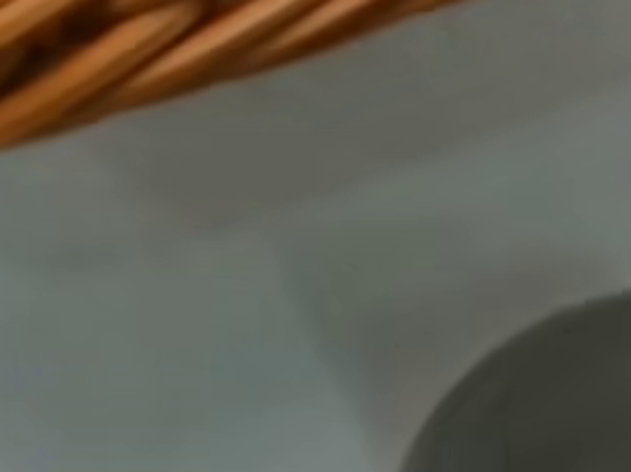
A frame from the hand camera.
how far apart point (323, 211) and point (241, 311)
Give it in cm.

1.6cm

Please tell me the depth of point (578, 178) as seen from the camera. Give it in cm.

17.7cm

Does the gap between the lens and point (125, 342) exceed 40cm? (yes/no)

no

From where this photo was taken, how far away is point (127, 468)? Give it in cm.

17.9cm

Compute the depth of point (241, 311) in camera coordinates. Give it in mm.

176mm

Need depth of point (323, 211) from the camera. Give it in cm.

17.4cm

